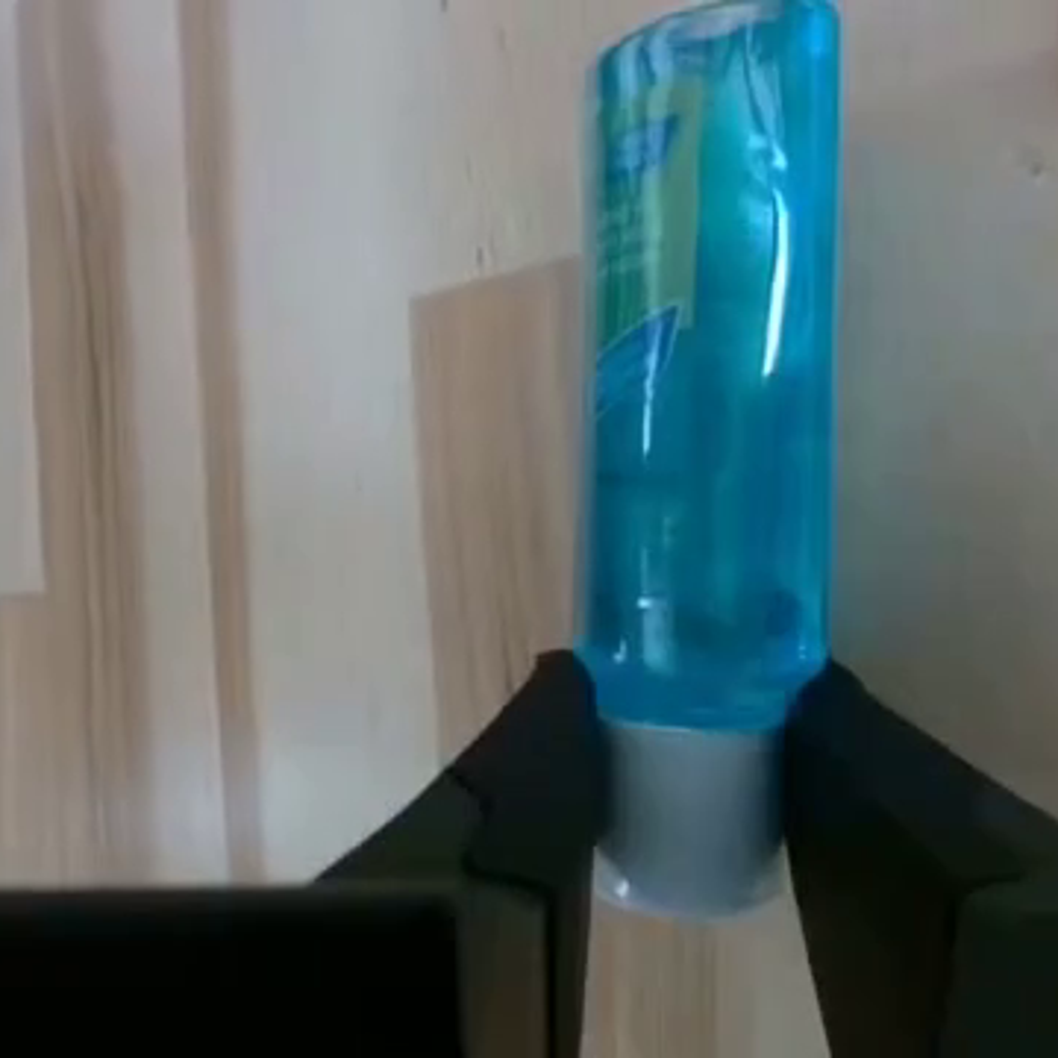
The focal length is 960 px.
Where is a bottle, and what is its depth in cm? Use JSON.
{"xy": [709, 174], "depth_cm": 9.2}
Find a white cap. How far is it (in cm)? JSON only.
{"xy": [692, 841], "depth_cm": 9.1}
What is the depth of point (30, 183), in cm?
17.3
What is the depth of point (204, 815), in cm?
15.4
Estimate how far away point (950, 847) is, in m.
0.065
